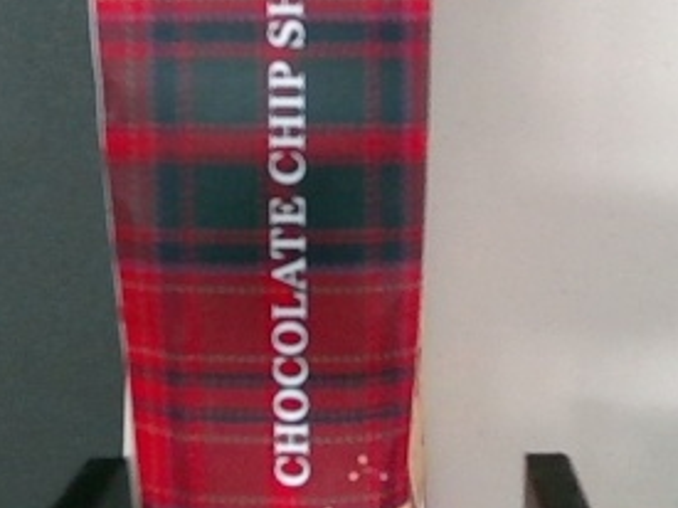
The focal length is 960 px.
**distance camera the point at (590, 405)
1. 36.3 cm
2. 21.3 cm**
2

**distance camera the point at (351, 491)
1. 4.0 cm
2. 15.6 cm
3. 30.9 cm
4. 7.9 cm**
2

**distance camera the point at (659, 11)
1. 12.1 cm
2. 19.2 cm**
2

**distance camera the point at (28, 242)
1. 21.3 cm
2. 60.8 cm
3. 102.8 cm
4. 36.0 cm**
1

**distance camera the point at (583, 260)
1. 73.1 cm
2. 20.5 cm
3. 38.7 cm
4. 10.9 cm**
2

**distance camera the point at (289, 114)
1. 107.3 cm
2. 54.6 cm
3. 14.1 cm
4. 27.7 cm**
3

